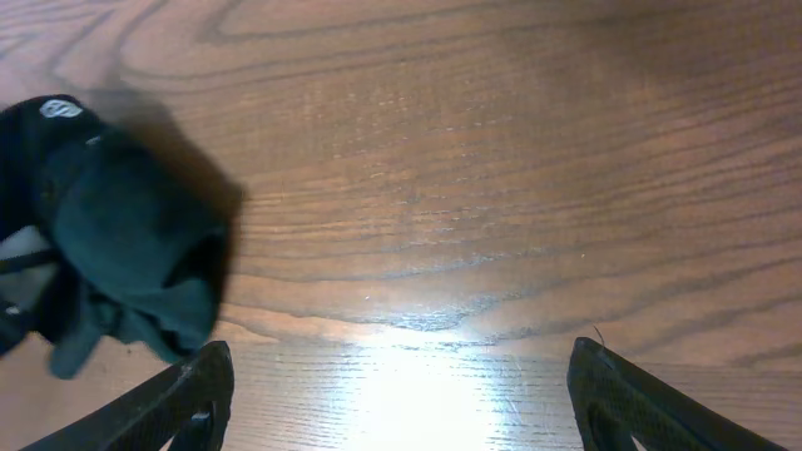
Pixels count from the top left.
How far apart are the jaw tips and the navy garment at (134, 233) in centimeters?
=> 26.6
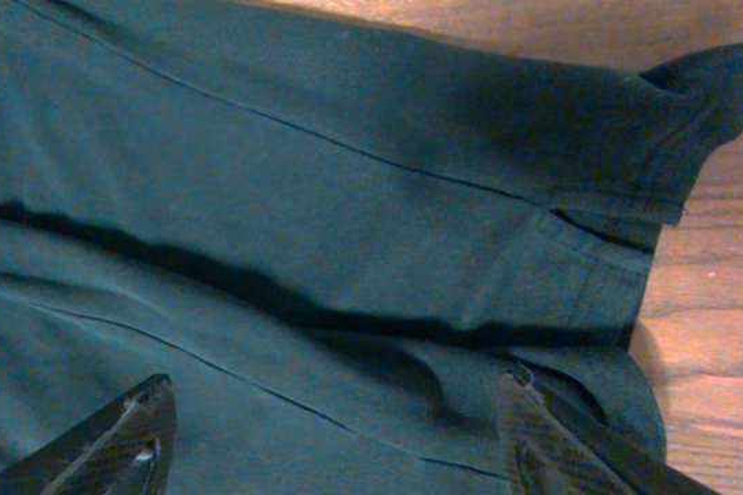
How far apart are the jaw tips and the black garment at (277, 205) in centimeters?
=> 12.7
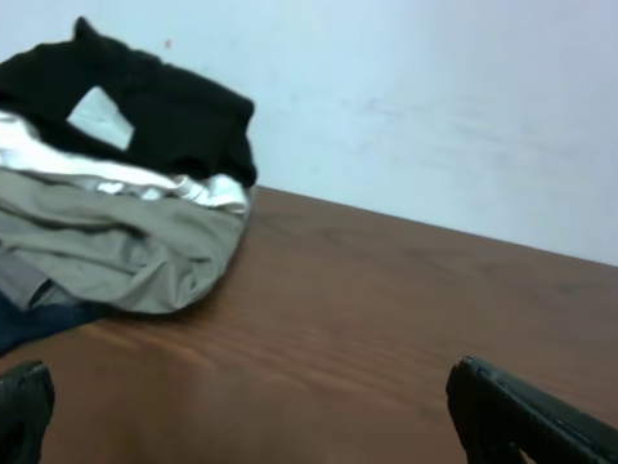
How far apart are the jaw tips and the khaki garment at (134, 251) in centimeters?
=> 22.3
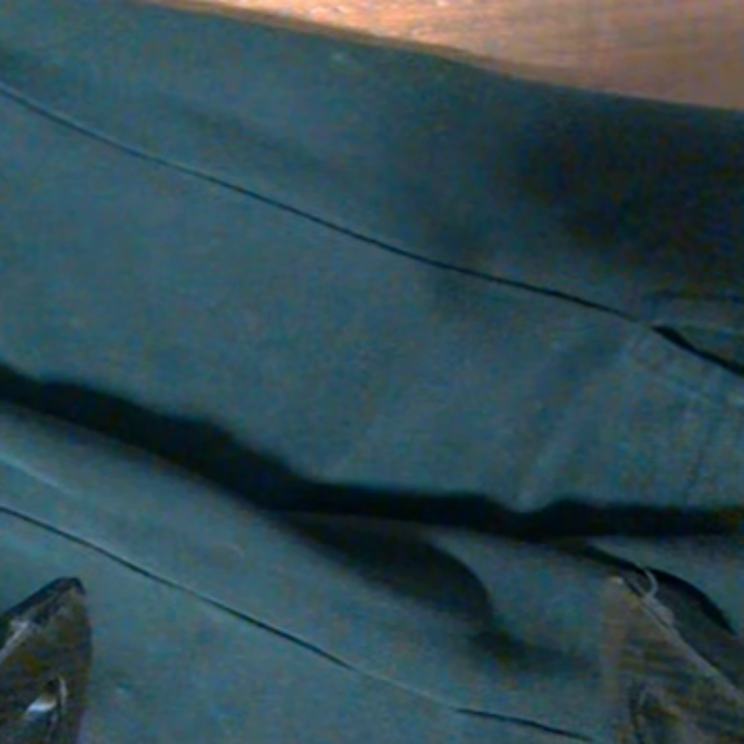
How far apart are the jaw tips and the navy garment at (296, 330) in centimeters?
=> 11.9
